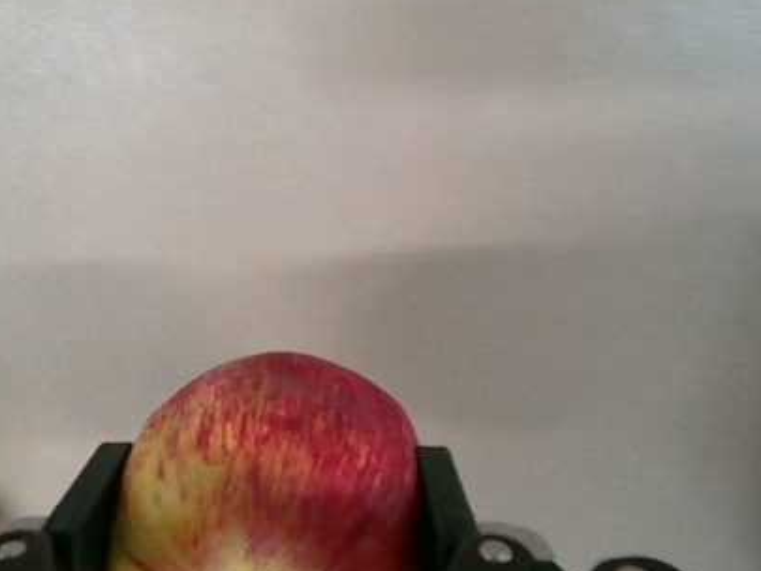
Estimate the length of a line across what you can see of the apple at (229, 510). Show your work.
Physical size ~ 5.4 cm
Edges: (117, 510), (418, 510)
Apparent size = 418 - 117 = 301 px
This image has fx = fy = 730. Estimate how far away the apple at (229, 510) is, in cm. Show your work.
Distance from the camera = focal length * physical size / apparent size = 730 * 5.4 / 301 = 13.1 cm
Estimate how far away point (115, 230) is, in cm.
26.1
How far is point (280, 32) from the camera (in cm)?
24.4
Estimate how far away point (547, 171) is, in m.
0.253
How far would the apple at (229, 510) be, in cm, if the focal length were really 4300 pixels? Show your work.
Distance from the camera = focal length * physical size / apparent size = 4300 * 5.4 / 301 = 77.1 cm
